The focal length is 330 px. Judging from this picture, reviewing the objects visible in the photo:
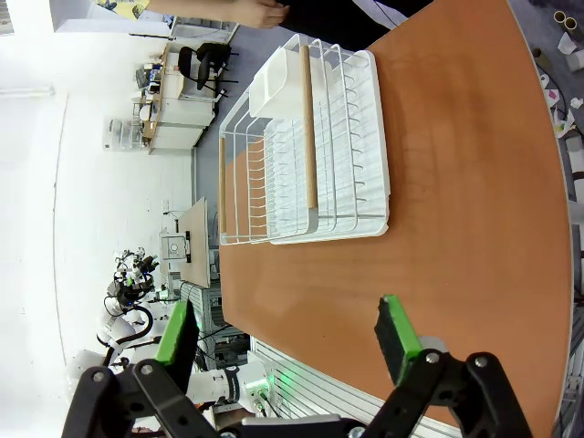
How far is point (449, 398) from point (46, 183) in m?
4.222

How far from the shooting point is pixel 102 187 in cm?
344.7

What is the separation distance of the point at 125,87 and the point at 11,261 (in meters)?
2.590

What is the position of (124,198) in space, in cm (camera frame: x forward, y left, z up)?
(357.4, 199.6, 32.1)

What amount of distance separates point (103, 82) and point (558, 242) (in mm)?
4579

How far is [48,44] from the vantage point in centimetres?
268.0

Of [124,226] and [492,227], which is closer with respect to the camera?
[492,227]

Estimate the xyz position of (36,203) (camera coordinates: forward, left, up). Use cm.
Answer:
(299.9, 294.9, 25.9)

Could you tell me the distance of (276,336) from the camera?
83.7 centimetres

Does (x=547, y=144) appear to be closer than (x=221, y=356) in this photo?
Yes

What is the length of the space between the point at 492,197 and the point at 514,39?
197 mm

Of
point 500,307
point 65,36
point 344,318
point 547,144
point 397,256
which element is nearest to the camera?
point 547,144

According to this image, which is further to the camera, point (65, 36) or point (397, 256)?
point (65, 36)

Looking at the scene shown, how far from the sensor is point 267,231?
0.857 meters

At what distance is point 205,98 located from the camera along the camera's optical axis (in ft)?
11.403

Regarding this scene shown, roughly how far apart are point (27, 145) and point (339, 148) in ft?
13.553

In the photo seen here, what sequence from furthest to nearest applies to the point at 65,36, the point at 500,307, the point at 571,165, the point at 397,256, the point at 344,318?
the point at 65,36
the point at 571,165
the point at 344,318
the point at 397,256
the point at 500,307

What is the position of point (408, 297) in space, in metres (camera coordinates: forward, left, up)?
(0.446, -0.166, -0.104)

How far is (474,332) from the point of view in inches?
13.59

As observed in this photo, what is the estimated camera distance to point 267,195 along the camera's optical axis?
866 millimetres

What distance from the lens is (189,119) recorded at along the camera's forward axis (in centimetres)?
365.6

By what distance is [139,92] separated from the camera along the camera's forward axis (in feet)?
12.091

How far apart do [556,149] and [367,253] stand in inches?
13.21
